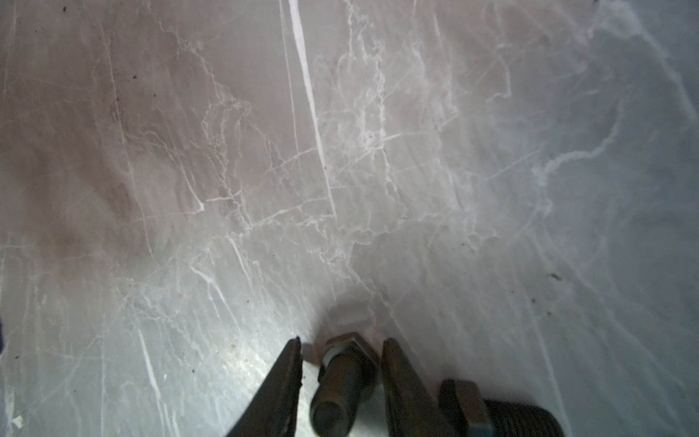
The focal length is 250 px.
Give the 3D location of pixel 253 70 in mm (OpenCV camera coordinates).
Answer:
(-47, -70, 129)

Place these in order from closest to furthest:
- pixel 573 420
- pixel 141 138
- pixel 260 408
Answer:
pixel 260 408 < pixel 573 420 < pixel 141 138

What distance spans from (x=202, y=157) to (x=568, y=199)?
6.47 inches

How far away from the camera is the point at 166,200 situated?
0.131 metres

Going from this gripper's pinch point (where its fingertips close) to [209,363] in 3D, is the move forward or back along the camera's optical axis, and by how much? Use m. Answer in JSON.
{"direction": "forward", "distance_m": 0.020}

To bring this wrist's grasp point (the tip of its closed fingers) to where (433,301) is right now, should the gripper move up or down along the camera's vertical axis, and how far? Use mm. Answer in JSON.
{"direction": "up", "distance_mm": 17}

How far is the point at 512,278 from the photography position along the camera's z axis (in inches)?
3.66

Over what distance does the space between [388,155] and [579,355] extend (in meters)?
0.097

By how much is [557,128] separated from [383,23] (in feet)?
0.284

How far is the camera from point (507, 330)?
0.299 ft

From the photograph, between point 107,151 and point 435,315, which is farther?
point 107,151

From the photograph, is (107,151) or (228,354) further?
(107,151)

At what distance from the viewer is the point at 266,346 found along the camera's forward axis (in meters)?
0.110

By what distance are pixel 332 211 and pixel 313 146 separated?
0.031 meters

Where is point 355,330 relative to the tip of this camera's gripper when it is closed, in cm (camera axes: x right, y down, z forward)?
(0.7, -0.4, 0.8)

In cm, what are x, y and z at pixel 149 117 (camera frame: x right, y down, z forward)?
(-11.0, -5.1, 14.0)

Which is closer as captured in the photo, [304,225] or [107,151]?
[304,225]

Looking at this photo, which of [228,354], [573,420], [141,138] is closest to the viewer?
[573,420]

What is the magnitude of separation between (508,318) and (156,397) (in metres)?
0.161

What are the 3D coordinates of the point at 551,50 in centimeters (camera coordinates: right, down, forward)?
(8.6, -6.2, 10.0)

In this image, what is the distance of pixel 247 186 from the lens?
121mm

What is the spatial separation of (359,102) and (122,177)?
13.8cm

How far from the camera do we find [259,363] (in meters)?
0.109

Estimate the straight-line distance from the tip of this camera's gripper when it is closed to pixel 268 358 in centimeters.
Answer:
3.6

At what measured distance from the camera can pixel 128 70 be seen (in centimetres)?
14.8

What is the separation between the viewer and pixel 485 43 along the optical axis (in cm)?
10.6

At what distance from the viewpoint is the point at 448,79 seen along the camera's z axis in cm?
10.7
